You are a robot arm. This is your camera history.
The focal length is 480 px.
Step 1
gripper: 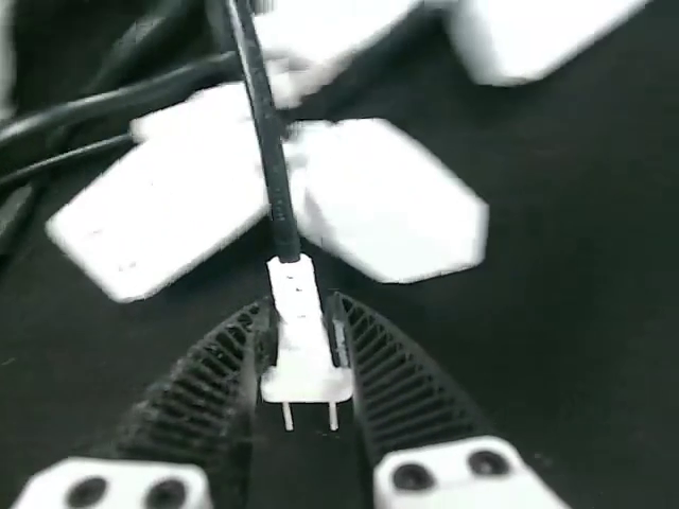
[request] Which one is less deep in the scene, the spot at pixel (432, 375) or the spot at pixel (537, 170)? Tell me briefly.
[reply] The spot at pixel (432, 375), I think.
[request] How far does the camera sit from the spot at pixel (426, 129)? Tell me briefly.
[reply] It's about 6.0 inches away.
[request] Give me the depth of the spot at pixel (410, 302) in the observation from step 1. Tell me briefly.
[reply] It's about 6.4 inches away.
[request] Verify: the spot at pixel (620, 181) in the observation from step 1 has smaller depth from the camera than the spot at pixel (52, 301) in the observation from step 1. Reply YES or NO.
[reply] NO
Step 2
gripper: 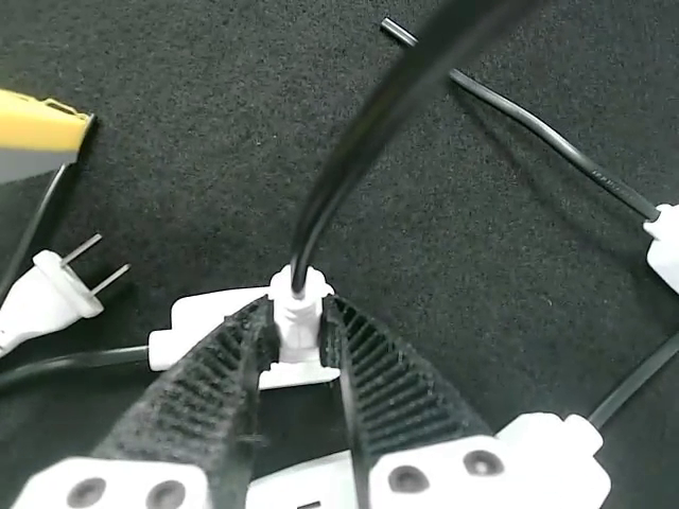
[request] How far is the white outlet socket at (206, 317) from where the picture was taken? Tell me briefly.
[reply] Maybe 5.6 inches.
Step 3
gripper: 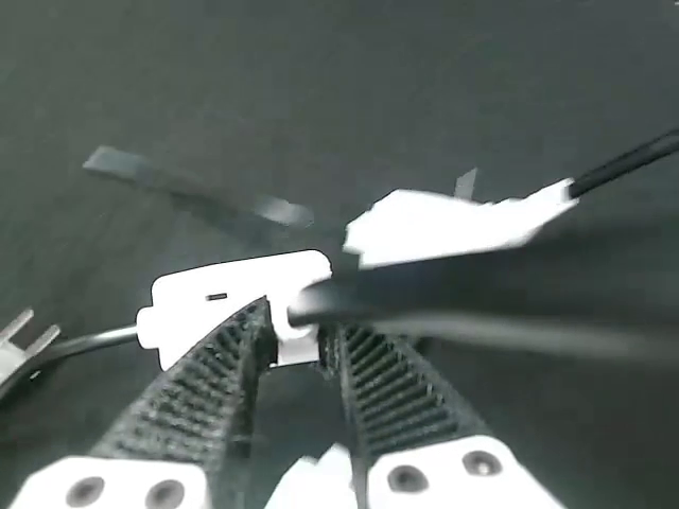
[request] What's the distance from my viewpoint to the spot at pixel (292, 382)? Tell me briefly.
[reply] 7.2 inches or so.
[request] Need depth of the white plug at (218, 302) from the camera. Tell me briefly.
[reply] The depth is 5.4 inches.
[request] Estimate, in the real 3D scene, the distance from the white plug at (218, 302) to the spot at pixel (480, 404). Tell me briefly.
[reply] About 4.1 inches, straight-line.
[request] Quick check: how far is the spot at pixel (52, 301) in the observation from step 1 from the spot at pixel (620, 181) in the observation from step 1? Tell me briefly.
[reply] Best guess: 7.4 inches.
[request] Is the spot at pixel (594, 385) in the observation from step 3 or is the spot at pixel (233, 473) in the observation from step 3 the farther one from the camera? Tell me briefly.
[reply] The spot at pixel (594, 385) in the observation from step 3, I'd say.
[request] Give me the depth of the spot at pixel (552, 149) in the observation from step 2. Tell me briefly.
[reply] Estimated at 7.8 inches.
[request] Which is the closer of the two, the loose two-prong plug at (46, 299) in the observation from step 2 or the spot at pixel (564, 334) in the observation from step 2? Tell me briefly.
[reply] The loose two-prong plug at (46, 299) in the observation from step 2 is in front.
